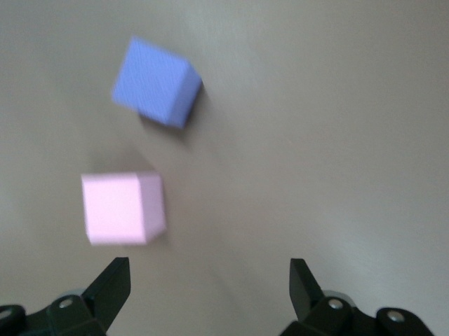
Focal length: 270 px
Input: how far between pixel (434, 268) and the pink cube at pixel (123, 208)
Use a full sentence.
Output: The 3D distance between pixel (434, 268) and the pink cube at pixel (123, 208) comes to 33.8 cm.
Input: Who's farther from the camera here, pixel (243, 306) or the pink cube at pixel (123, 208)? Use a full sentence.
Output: Given pixel (243, 306) and the pink cube at pixel (123, 208), the farther one from the lens is pixel (243, 306).
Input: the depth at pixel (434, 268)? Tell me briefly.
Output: In camera coordinates, pixel (434, 268) has a depth of 29.6 cm.
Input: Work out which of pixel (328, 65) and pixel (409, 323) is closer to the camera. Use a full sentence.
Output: Between pixel (328, 65) and pixel (409, 323), the one closer to the camera is pixel (409, 323).
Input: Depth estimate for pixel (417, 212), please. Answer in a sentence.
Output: The distance from the camera to pixel (417, 212) comes out to 29.3 cm.
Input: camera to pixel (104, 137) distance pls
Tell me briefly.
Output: Pixel (104, 137) sits 32.4 cm from the camera.
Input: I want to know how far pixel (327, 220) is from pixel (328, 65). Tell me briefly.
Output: Between pixel (327, 220) and pixel (328, 65), the distance is 17.1 cm.
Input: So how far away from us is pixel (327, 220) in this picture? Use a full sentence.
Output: Seen from the camera, pixel (327, 220) lies at a depth of 30.4 cm.
